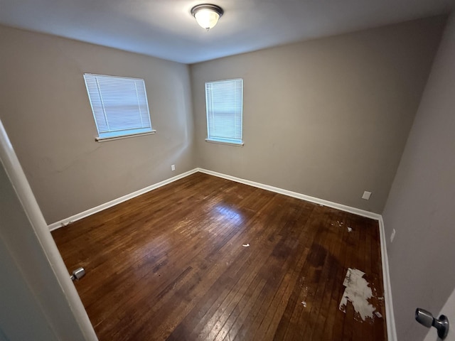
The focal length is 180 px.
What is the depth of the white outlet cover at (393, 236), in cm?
176.7
